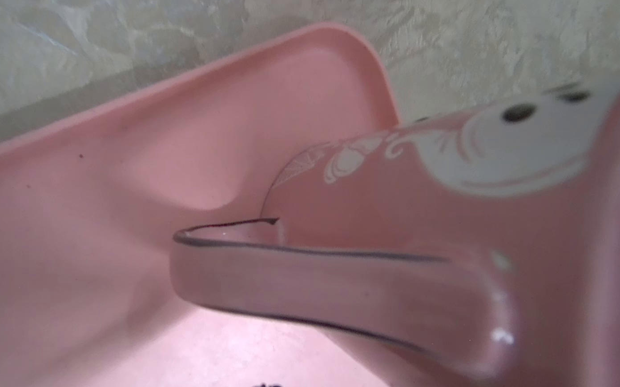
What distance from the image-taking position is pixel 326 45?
0.499 ft

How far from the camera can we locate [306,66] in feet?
0.49

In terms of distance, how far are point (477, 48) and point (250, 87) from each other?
0.17m

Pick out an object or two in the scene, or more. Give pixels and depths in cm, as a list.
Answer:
- tray floor (43, 292): 9.4 cm

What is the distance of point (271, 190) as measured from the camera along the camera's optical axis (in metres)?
0.14

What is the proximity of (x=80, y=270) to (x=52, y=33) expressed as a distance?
8.3cm

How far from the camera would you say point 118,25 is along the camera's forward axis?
11.0 cm

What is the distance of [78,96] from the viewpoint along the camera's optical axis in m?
0.10

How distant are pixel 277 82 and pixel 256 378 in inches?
5.22

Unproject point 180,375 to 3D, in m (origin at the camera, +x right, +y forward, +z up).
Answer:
(-0.056, 0.120, -0.073)

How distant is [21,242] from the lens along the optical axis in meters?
0.09

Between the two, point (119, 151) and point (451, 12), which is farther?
point (451, 12)

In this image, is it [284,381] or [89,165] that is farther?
[284,381]

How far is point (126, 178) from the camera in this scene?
0.11 m

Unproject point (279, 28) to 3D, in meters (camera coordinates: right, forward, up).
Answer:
(-0.016, 0.146, 0.074)

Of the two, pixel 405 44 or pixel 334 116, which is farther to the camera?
pixel 405 44

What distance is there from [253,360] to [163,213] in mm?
78

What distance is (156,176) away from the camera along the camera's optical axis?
115 mm
